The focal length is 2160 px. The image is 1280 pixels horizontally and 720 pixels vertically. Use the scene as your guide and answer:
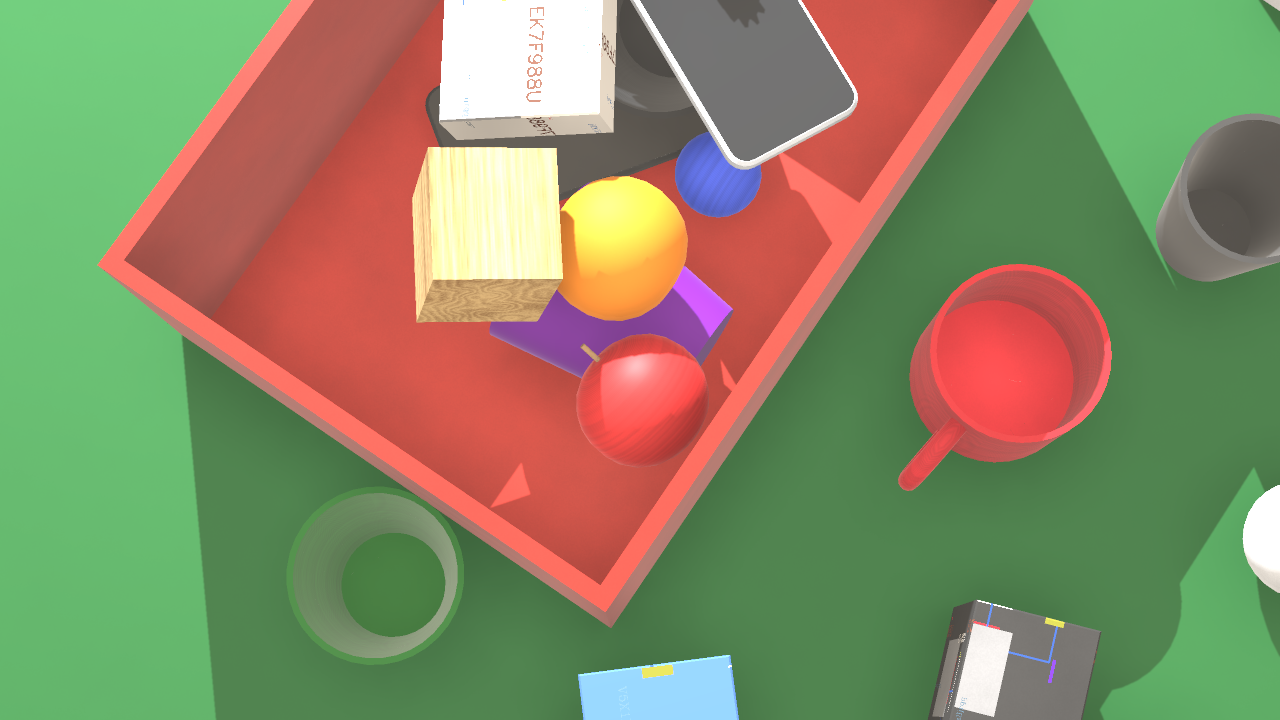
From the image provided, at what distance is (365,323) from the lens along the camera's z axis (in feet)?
3.539

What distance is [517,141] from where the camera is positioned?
1.086 m

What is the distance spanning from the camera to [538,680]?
105.3cm

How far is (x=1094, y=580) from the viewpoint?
3.481 feet

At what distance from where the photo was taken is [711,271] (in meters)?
1.083

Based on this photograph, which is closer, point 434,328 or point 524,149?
point 524,149

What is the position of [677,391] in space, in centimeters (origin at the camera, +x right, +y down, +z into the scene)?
(1.7, 1.4, 95.1)

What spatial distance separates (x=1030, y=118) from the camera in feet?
3.606

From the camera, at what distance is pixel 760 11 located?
38.79 inches

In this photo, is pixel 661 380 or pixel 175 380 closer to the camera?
pixel 661 380

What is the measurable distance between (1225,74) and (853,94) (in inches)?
9.34

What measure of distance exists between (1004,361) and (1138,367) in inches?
2.66

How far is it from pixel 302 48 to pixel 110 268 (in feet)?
0.432

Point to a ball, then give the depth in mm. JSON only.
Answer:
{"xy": [713, 179], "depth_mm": 1049}

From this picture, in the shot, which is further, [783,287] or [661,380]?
[783,287]

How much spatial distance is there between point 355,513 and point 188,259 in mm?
141

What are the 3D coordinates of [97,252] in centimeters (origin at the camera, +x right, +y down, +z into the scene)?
(-27.3, -5.4, 108.8)

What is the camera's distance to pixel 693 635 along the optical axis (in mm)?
1057

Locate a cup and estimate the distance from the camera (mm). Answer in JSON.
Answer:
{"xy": [375, 575], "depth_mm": 1057}
